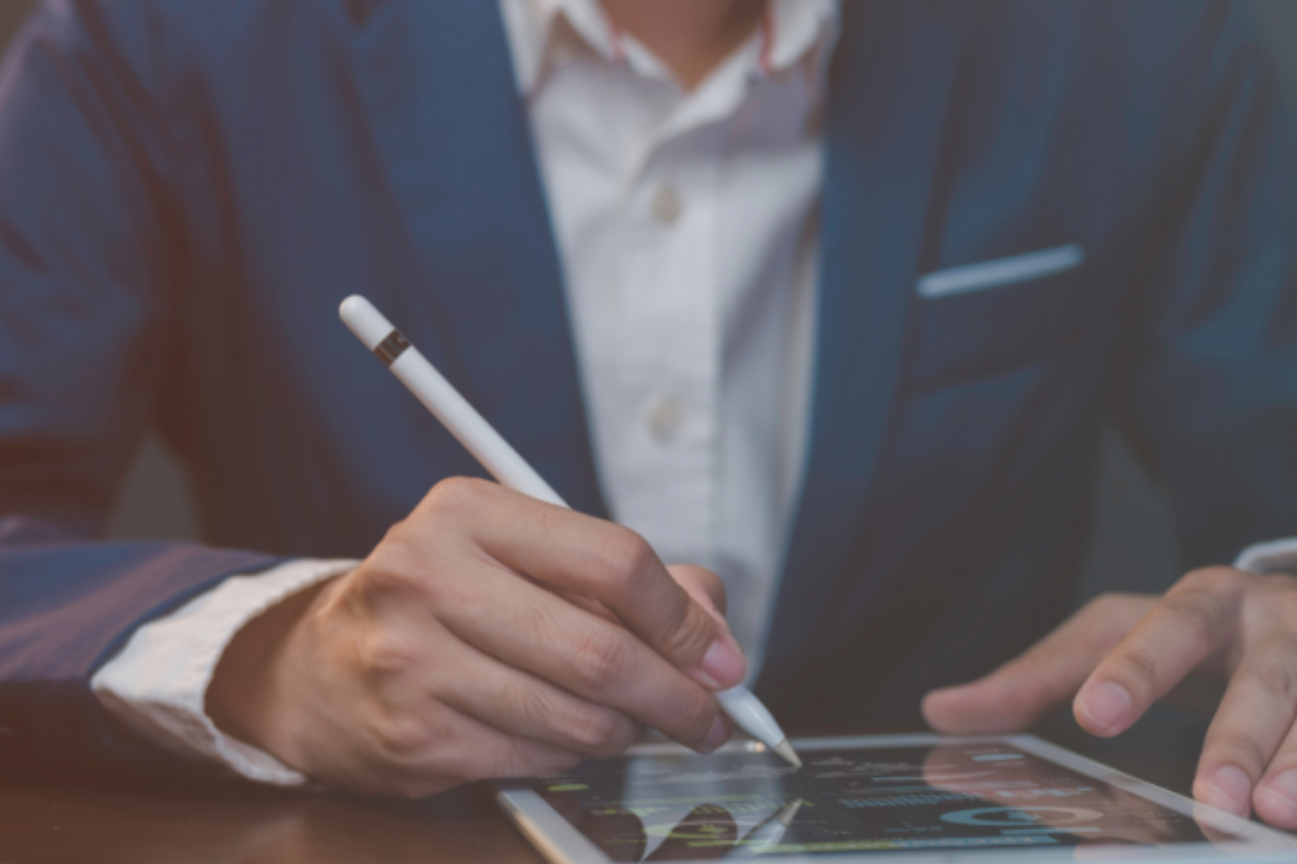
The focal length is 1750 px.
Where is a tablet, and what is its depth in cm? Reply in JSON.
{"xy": [884, 828], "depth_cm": 44.6}
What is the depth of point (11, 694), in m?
0.607
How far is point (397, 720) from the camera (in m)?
0.523
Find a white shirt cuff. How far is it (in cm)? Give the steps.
Position in the image: (189, 663)
Edges: (148, 735), (293, 559)
Span in the image = sqrt((293 - 148)^2 + (735 - 559)^2) = 228 px
Real span: about 7.5 cm
Depth = focal length * real span / span in the image = 1750 * 7.5 / 228 = 57.6 cm
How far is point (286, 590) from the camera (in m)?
0.584
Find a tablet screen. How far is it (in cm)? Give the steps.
Position in the image: (849, 802)
Edges: (535, 789), (1194, 821)
Span in the image = sqrt((1194 - 535)^2 + (821 - 789)^2) = 660 px
Real span: about 18.2 cm
Depth = focal length * real span / span in the image = 1750 * 18.2 / 660 = 48.3 cm
